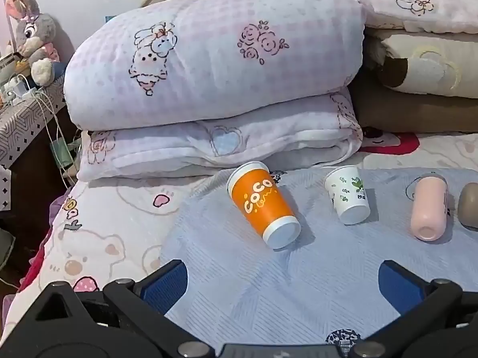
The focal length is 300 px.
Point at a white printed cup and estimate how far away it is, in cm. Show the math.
Pixel: (344, 183)
Endpoints: (338, 168), (357, 223)
Size in the image = sqrt((357 - 338)^2 + (223 - 168)^2) = 58 px
Actual size ≈ 9.7 cm
Depth = focal length * actual size / size in the image = 300 * 9.7 / 58 = 50.2 cm
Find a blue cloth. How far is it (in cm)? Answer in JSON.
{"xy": [315, 289], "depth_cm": 40.6}
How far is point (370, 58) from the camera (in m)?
0.627
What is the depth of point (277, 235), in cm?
43.8
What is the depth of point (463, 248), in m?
0.418
